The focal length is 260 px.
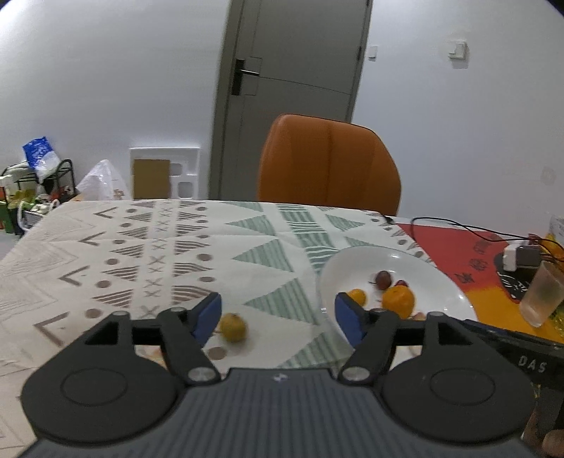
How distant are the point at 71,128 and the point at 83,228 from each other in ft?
4.838

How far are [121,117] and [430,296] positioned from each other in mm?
1675

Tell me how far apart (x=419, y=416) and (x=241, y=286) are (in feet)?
0.829

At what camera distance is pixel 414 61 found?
92.8cm

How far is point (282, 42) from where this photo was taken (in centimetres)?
122.6

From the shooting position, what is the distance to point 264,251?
1.134 ft

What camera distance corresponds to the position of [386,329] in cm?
8.2

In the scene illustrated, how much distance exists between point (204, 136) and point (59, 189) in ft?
3.327

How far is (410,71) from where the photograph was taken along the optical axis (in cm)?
97.1

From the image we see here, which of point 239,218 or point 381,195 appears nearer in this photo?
point 239,218

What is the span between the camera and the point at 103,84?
1.095m

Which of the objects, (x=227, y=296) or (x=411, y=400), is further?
(x=227, y=296)

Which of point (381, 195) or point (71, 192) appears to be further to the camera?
point (71, 192)

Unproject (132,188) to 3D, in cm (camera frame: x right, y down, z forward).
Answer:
(-91.1, -29.1, 142.4)

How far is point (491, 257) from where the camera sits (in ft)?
1.532

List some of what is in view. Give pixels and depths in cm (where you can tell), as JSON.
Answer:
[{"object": "orange chair", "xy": [327, 165], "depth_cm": 74.3}, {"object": "small yellow fruit", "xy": [232, 326], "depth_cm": 21.6}, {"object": "plate", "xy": [433, 278], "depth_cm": 30.4}, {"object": "plastic cup", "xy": [543, 298]}, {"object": "white adapter", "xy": [521, 255]}]

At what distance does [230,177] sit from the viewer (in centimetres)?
160.4

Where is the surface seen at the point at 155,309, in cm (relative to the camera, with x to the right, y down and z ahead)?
(-12.0, 7.1, 22.6)
